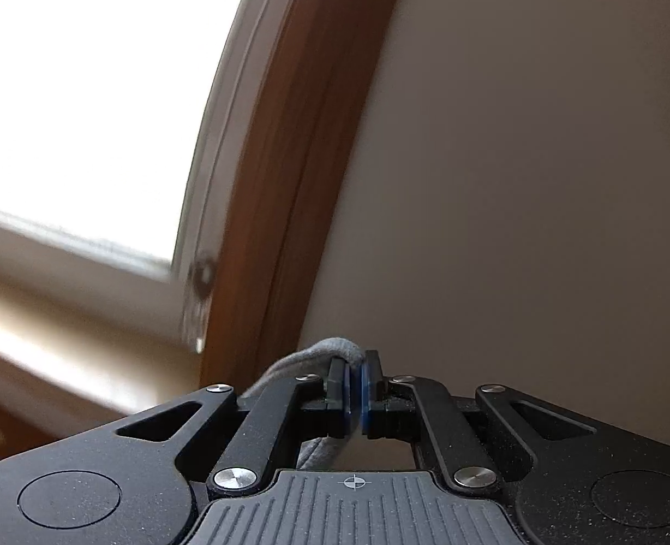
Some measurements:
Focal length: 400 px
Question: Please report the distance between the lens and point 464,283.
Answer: 31.6 centimeters from the camera.

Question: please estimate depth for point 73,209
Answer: 42.8 centimeters or so.

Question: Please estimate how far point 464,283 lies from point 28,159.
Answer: That's roughly 53.8 centimeters.

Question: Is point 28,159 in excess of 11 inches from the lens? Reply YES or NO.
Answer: YES.

